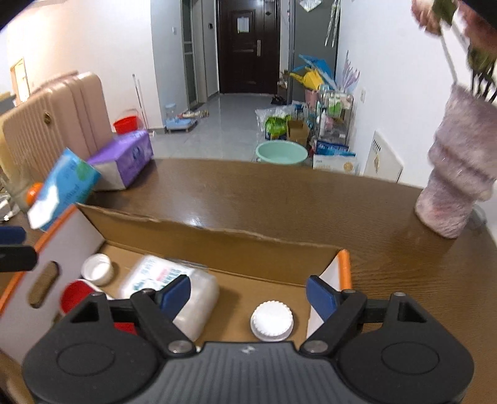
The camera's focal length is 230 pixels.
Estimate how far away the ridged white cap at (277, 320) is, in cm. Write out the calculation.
Physical size ~ 4.0 cm
Edges: (249, 320), (294, 320)
Size in pixels = 294 - 249 = 45 px
Distance from the camera = focal length * physical size / size in pixels = 230 * 4.0 / 45 = 20.4 cm
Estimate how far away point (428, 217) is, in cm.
30.0
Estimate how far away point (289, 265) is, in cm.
21.9
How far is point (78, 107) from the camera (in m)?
0.309
